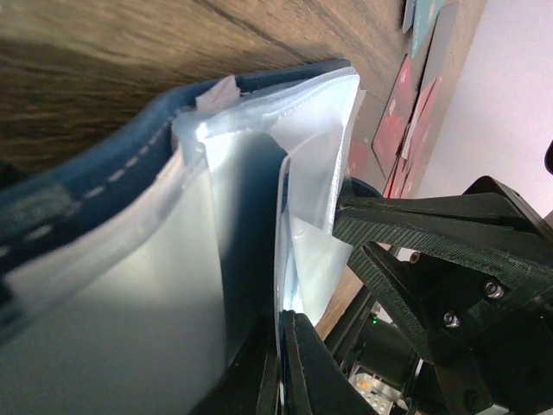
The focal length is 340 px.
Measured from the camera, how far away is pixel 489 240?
119mm

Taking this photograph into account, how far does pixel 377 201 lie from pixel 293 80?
0.225ft

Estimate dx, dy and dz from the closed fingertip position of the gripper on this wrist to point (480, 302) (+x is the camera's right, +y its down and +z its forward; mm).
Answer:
(74, -1, 30)

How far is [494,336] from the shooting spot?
0.422 ft

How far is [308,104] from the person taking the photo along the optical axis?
0.250ft

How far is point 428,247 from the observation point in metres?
0.121

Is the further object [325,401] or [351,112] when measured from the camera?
[351,112]

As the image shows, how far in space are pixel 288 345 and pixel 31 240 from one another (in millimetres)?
54

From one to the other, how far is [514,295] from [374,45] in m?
0.105

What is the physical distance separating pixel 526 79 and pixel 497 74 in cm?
4.3

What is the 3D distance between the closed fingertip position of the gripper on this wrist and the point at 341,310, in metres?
0.215

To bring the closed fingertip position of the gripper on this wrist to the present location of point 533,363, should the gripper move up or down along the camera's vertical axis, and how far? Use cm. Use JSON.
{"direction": "down", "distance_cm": 2.1}

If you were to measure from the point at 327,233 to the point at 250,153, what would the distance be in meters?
0.065

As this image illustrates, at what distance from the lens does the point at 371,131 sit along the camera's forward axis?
17.0 centimetres

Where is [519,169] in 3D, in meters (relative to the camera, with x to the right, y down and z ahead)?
(0.407, -0.069, 0.568)

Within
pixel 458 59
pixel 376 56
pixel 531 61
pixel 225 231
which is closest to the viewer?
pixel 225 231

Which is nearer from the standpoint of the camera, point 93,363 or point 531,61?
point 93,363

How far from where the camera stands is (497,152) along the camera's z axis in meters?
0.578

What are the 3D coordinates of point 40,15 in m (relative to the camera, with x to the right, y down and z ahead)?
(-0.024, -0.020, 0.034)

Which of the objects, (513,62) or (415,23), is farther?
(513,62)

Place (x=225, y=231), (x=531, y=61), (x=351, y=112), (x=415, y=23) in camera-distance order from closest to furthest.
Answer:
(x=225, y=231)
(x=351, y=112)
(x=415, y=23)
(x=531, y=61)

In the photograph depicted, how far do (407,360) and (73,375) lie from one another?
15.69 inches

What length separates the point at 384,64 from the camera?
0.150 metres

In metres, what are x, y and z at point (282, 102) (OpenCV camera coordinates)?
(0.000, -0.021, 0.065)

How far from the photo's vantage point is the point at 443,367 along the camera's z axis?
0.140 metres

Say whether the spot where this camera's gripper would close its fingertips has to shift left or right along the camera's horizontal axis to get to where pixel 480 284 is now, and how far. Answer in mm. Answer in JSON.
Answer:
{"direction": "right", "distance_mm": 75}

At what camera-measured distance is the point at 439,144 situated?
2.028 feet
